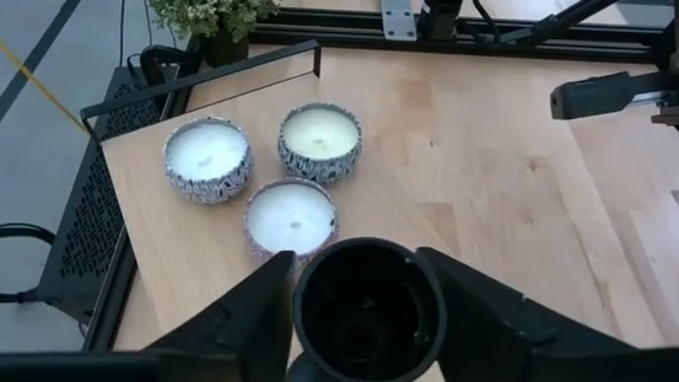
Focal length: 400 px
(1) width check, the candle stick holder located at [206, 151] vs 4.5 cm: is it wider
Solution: Yes.
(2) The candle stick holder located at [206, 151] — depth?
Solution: 27.9 cm or so.
